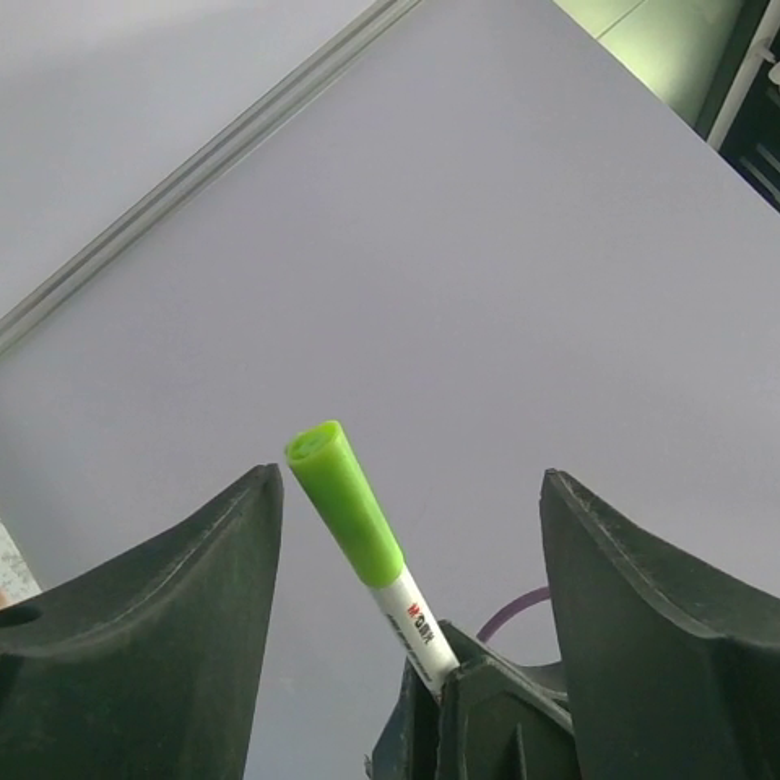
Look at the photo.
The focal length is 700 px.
What's the straight-line gap from fingertip to the marker seen at 324,463, in cm? No need to be exact. Roughly 3 centimeters
